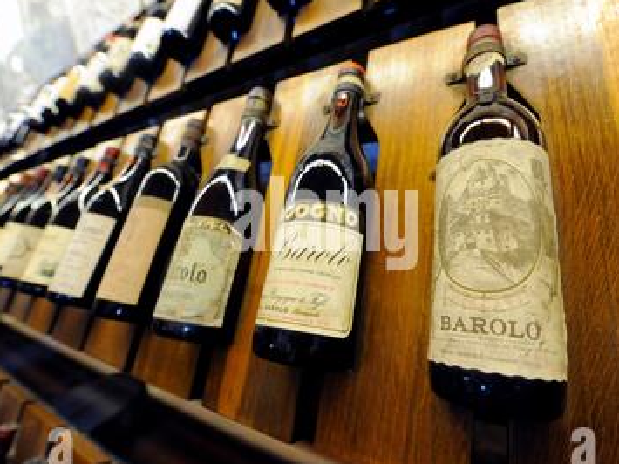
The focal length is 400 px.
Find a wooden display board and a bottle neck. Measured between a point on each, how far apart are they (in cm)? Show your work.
Wooden display board: at (239, 363), depth ≈ 39.4 cm
Bottle neck: at (344, 114), depth ≈ 42.7 cm
Gap in the image plane ≈ 27.7 cm
Depth gap = 42.7 − 39.4 = 3.3 cm
Distance = √(gap in the image plane² + depth gap²) = √(27.7² + 3.3²) = 27.9 cm
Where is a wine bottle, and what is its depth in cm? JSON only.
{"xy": [496, 255], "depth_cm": 25.6}
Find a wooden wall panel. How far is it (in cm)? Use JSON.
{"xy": [400, 300], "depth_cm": 34.1}
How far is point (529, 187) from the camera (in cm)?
26.9
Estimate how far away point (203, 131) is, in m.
0.58
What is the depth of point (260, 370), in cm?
37.8
